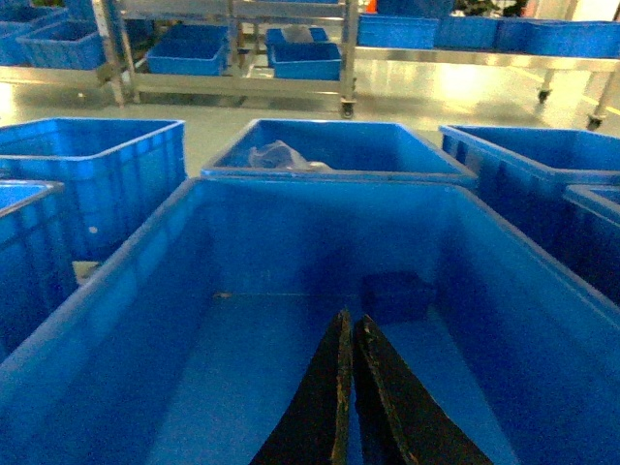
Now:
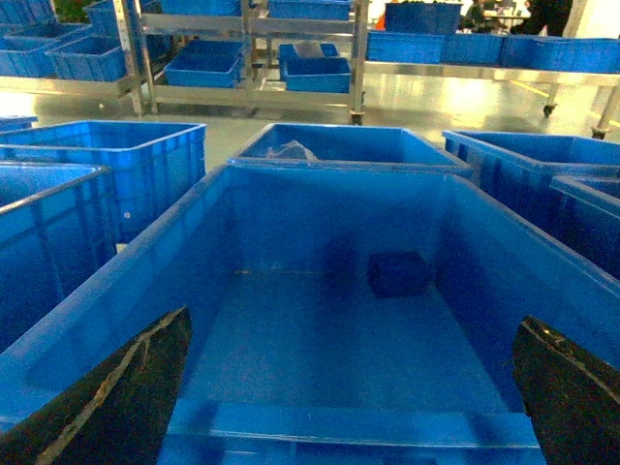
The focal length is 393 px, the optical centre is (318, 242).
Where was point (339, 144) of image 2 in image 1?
[329, 141]
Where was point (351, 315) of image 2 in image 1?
hidden
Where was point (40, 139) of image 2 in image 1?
[1, 140]
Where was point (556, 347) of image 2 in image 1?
on the gripper
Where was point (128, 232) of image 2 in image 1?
[95, 247]
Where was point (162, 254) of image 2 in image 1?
[104, 316]
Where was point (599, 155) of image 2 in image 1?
[603, 152]
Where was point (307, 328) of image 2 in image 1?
[293, 367]
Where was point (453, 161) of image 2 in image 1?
[455, 167]
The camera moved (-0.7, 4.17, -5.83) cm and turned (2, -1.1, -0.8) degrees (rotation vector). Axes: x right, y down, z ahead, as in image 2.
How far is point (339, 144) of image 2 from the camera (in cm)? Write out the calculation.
In image 1: (329, 141)
Lens distortion: small
Without the rotation = (329, 141) rotated by (-2, 1.1, 0.8) degrees = (338, 156)
Shift in y = 156 - 144 = 12 px
Pixels from centre = 156 - 242 = -86 px
Depth = (focal length * move down - pixels from centre * move ahead) / shift = (393 * 4.17 - (-86) * (-5.83)) / 12 = (1638.81 - 501.38) / 12 = 1137.43 / 12 = 94.8 cm
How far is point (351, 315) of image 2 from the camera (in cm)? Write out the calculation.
In image 1: hidden, so can't triangulate
Depth by eye ≈ 48.1 cm
